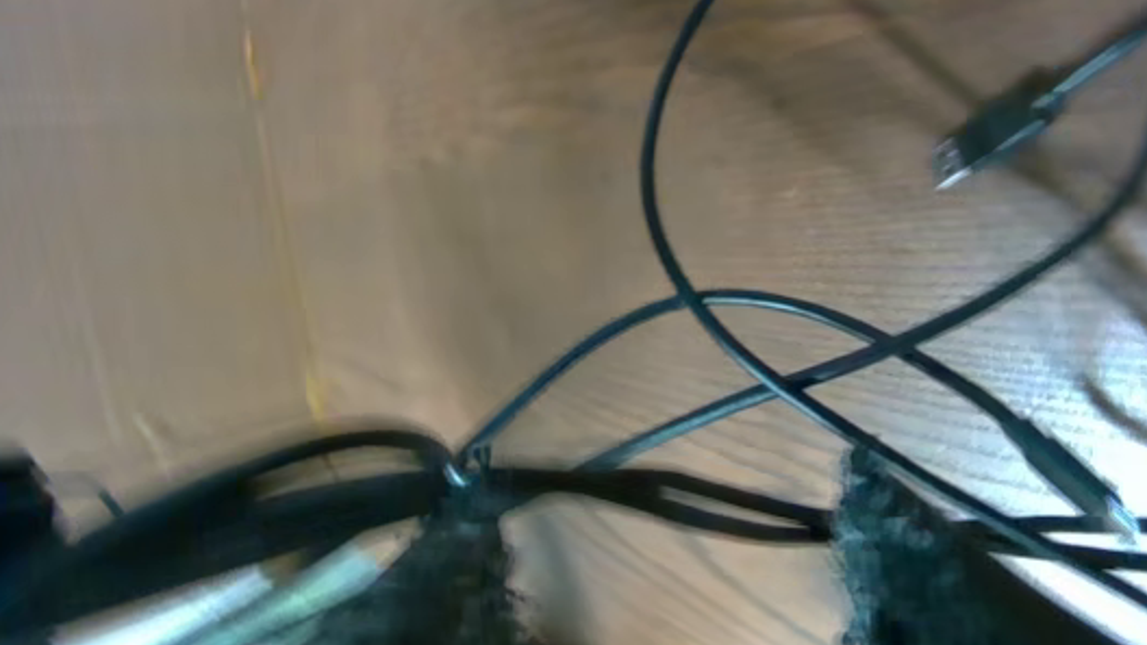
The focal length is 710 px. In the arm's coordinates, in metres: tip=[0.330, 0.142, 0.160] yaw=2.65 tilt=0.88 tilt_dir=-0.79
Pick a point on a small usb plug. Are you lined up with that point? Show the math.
Small usb plug: at (1013, 118)
Where the gripper would land if it went straight down: (1097, 325)
Error right in the image ≈ -0.027 m
Error up in the image ≈ 0.059 m
Image right, in the arm's axes = (cos(yaw), sin(yaw)) = (cos(2.65), sin(2.65)) = (-0.882, 0.472)
Image up, in the arm's axes = (-sin(yaw), cos(yaw)) = (-0.472, -0.882)
Move = error right · image right + error up · image up = -0.027 · (-0.882, 0.472) + 0.059 · (-0.472, -0.882) = (-0.004, -0.065) m
New position = tip + move = (0.330, 0.142) + (-0.004, -0.065) = (0.326, 0.077) m
Length of the move = √((-0.004)² + (-0.065)²) = 0.065 m
Lined up (within 0.02 m)? 0.065 ≥ 0.02, so no
